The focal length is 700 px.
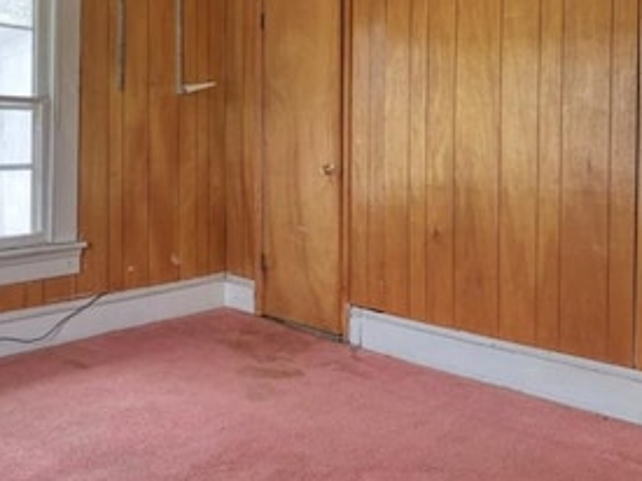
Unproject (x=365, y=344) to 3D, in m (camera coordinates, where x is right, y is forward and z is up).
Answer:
(0.23, 4.09, -0.56)

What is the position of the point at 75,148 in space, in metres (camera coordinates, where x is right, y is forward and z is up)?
(-1.38, 3.79, 0.52)

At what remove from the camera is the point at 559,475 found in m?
2.68

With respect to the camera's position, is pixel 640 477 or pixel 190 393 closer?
pixel 640 477

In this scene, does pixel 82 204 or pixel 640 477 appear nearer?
pixel 640 477

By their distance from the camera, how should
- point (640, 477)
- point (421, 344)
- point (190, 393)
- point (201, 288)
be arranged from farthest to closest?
1. point (201, 288)
2. point (421, 344)
3. point (190, 393)
4. point (640, 477)

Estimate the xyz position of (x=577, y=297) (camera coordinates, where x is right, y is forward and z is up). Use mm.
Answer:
(1160, 3342, -240)

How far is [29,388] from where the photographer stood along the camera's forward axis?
3.22 meters

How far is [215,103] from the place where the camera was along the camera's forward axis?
462 cm

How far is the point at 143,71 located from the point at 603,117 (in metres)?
2.58

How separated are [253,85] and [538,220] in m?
2.06

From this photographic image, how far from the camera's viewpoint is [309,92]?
4.21 metres

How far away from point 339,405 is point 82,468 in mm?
1153

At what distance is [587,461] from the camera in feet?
9.20

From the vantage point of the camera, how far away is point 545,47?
3.28 m

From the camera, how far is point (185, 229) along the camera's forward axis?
454 centimetres

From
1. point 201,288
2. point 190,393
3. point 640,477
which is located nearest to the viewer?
point 640,477

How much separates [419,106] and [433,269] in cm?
88

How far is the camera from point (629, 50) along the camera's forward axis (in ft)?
10.0

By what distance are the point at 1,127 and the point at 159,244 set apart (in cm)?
125

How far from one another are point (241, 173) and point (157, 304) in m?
1.01

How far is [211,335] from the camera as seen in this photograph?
165 inches

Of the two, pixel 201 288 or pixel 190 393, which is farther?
pixel 201 288
